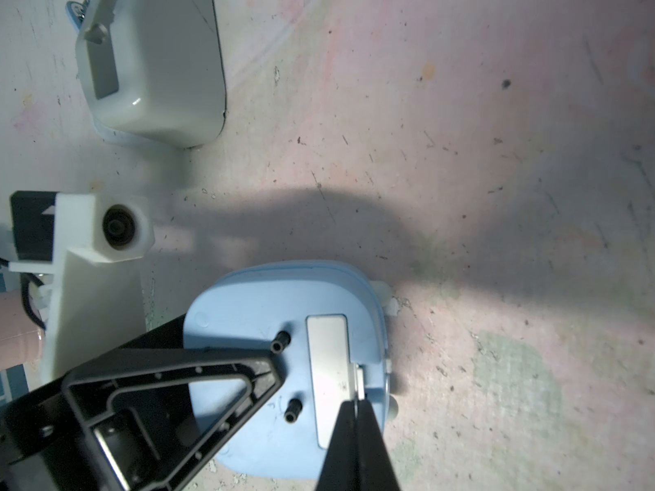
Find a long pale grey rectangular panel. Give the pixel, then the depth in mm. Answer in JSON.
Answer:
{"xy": [328, 361], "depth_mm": 116}

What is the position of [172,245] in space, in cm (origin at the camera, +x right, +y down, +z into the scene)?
(-11.9, 0.0, 22.5)

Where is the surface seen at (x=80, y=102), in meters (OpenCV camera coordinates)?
(-0.211, -0.115, 0.261)

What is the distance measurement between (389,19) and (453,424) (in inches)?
7.35

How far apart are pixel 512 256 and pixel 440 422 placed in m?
0.088

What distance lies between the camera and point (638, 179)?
0.092m

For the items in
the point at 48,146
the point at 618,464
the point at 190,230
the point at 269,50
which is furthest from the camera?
the point at 48,146

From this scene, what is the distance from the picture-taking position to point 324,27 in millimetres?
144

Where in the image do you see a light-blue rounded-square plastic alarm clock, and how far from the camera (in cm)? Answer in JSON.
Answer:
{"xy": [247, 323], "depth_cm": 12.4}

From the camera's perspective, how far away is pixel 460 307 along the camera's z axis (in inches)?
4.99

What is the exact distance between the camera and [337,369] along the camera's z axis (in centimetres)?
11.5

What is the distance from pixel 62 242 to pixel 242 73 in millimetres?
123

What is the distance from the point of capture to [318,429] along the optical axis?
0.399 feet

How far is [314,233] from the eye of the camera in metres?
0.161

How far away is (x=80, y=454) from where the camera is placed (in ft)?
0.378

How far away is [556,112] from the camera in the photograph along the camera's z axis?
10.2cm

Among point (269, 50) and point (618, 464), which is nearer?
point (618, 464)

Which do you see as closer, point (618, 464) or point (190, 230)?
point (618, 464)

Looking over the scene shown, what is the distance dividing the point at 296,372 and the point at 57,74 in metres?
0.334
